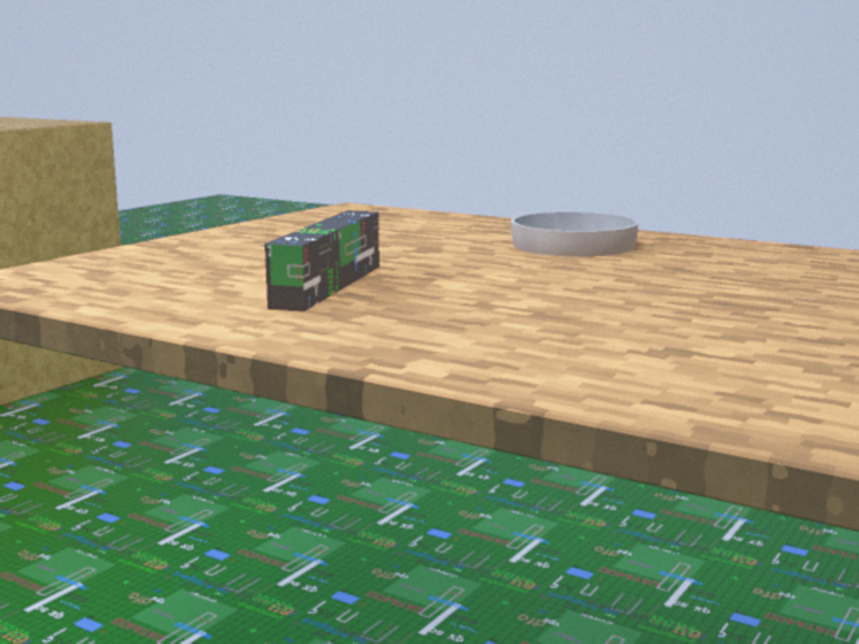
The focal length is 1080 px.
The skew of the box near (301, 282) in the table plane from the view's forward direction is 16 degrees.
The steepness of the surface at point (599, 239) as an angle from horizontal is 87 degrees.
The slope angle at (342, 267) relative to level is 90 degrees.
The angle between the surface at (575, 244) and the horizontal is 83 degrees.
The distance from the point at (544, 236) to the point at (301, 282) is 324 mm.
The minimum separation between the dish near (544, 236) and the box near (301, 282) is 166 mm.
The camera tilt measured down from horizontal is 14 degrees.
